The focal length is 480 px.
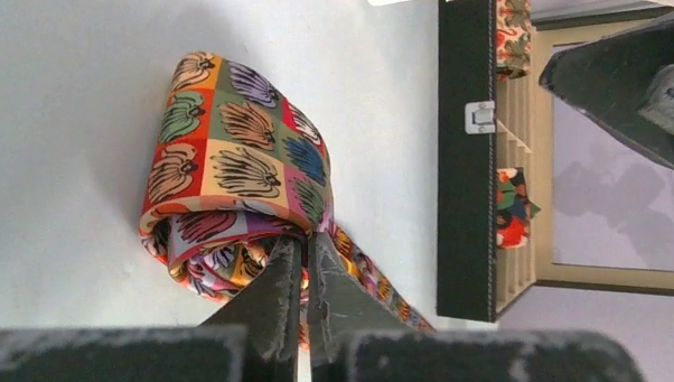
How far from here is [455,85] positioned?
416 mm

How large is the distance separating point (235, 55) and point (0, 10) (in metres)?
0.09

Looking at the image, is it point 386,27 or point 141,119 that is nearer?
point 141,119

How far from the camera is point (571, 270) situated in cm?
62.0

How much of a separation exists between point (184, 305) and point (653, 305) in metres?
0.69

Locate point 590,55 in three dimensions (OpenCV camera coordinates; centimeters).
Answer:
(9.0, -4.8, 17.3)

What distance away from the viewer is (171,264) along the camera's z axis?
0.431 feet

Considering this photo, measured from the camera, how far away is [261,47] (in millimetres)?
202

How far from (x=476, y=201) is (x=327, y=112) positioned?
0.20 metres

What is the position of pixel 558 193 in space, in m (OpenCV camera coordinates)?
(0.293, 0.003, 0.654)

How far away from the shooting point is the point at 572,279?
615 mm

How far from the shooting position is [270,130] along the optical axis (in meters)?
0.14

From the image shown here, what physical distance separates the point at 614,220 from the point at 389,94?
451mm

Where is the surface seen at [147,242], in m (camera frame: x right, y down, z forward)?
(-0.056, 0.015, 0.138)

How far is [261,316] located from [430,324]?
1.120ft

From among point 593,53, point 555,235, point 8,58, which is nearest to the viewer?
point 8,58

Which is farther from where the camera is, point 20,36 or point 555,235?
point 555,235

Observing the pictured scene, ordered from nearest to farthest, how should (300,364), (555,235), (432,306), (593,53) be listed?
(300,364), (593,53), (432,306), (555,235)

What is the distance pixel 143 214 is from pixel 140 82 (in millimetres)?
45

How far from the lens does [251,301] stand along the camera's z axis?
0.293ft

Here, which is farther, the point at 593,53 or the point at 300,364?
the point at 593,53

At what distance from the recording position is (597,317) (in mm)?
683

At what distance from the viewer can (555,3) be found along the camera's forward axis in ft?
2.09
